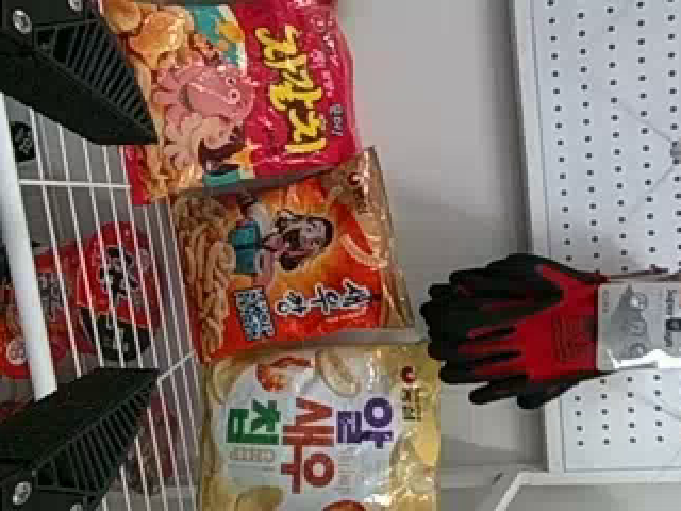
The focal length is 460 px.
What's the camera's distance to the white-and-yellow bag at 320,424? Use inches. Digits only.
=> 17.1
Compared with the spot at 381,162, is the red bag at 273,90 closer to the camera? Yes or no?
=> Yes
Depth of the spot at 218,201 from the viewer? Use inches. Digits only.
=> 18.0
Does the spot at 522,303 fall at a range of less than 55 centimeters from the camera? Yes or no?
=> Yes
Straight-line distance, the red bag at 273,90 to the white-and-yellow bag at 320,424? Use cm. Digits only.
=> 30.8
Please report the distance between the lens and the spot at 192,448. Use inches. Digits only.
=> 20.6
